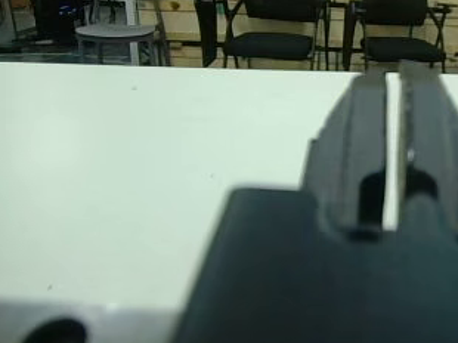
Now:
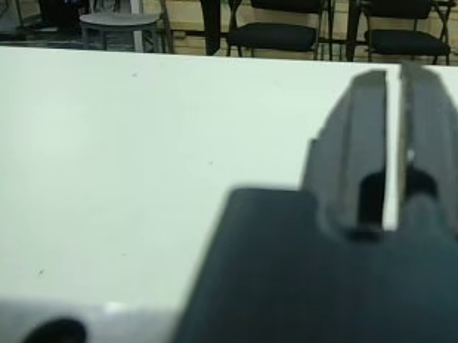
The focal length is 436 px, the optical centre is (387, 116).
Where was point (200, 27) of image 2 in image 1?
[196, 37]
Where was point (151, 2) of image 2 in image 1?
[147, 13]
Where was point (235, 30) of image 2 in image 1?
[231, 40]
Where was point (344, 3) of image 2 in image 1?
[340, 11]
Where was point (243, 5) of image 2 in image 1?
[239, 14]
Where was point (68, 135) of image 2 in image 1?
[69, 149]
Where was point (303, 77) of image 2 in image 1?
[300, 87]
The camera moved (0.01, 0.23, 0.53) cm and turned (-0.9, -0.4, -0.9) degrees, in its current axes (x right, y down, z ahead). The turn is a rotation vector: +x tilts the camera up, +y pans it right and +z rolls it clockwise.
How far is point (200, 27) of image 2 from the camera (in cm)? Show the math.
In image 1: (196, 37)
Lens distortion: small
With the camera's turn undone = (196, 37) rotated by (0.9, 0.4, 0.9) degrees = (200, 27)
Shift in x = 200 - 200 = 0 px, too small to triangulate
Depth ≈ 252.0 cm
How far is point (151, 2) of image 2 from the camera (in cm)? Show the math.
In image 1: (147, 13)
Lens distortion: small
With the camera's turn undone = (147, 13) rotated by (0.9, 0.4, 0.9) degrees = (152, 2)
Shift in x = 152 - 151 = 1 px, too small to triangulate
Depth ≈ 253.4 cm
